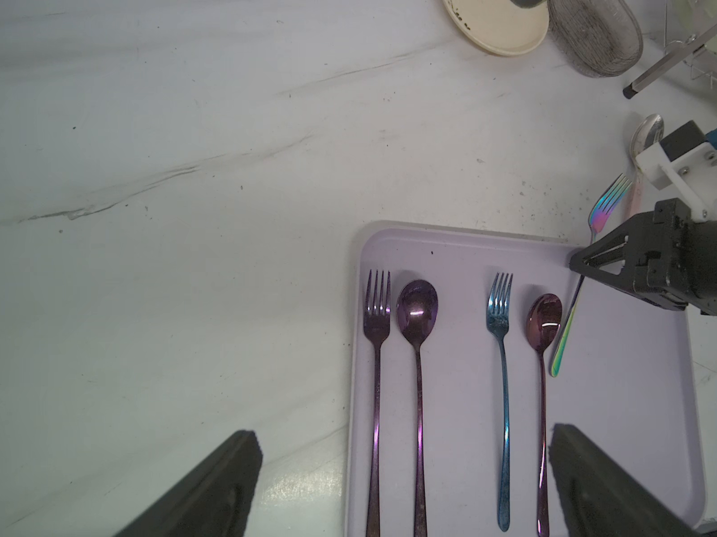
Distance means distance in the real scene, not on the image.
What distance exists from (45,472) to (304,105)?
324mm

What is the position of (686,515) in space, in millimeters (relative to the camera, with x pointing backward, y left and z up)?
(-290, -350, -248)

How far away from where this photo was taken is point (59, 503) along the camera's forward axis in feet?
0.710

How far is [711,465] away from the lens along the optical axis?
0.312 metres

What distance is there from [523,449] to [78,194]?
16.85 inches

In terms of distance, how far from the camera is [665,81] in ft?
1.324

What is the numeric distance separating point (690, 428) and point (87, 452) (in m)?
0.573

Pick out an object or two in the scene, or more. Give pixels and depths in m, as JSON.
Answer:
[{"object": "silver spoon", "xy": [646, 134], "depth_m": 0.363}, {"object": "rainbow fork", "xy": [565, 328], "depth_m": 0.299}, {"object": "blue fork", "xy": [499, 302], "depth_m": 0.287}, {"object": "purple fork", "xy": [376, 315], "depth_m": 0.260}, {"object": "marble table", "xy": [180, 138], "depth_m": 0.271}, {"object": "lavender tray", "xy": [623, 418], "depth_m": 0.296}]

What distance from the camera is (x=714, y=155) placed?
23.1 centimetres

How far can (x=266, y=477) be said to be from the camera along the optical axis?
237mm

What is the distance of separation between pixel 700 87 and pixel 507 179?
1.341 feet

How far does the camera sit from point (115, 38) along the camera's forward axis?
276 millimetres

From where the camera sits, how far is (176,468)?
0.753ft

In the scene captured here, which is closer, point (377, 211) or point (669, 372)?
point (377, 211)

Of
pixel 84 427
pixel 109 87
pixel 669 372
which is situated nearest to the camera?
pixel 84 427

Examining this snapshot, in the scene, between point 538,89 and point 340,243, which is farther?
point 538,89

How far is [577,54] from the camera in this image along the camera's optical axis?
0.365 metres

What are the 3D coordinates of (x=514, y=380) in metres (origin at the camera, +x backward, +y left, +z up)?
(-0.281, -0.152, -0.102)
